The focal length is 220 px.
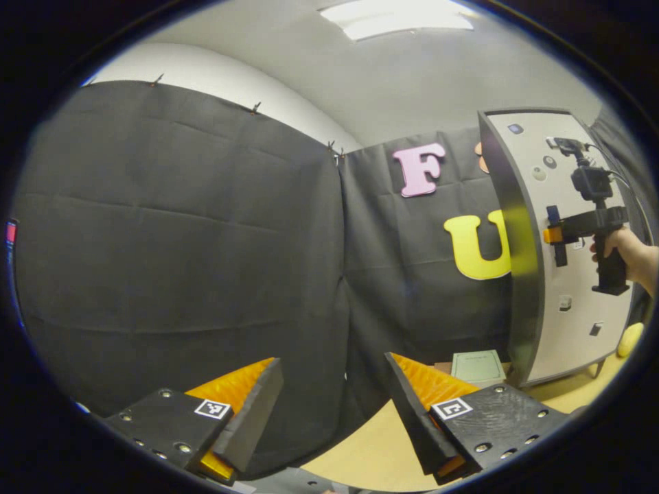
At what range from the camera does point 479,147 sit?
89.9 centimetres

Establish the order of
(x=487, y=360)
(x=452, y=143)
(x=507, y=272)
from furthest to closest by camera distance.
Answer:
(x=452, y=143) > (x=507, y=272) > (x=487, y=360)

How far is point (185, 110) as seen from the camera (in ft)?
2.043

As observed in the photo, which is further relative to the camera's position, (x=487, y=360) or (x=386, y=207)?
(x=386, y=207)

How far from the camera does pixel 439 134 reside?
105.2cm

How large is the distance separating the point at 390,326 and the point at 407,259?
0.429 metres

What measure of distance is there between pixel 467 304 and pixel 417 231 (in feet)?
1.661

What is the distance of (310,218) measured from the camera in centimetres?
120.2

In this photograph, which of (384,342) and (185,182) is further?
(384,342)

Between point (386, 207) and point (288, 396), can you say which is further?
point (386, 207)

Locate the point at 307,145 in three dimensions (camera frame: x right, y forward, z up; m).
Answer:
(-0.147, 1.280, 0.750)

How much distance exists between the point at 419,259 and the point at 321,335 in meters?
0.690

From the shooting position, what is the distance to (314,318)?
3.525 feet

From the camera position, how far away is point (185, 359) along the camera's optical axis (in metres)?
0.629

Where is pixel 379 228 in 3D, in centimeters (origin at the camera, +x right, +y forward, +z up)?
(28.4, 122.8, 12.3)

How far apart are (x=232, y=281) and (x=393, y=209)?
93.3 centimetres

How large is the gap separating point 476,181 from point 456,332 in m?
0.882

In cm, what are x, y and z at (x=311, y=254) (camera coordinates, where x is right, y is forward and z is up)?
(-9.6, 115.3, -4.7)

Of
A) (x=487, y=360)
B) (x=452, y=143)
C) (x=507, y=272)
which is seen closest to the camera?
(x=487, y=360)

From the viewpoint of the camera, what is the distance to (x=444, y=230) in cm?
99.8

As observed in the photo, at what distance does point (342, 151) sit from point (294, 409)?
1905mm

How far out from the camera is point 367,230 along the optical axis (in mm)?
1259

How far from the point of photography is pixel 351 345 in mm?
1202
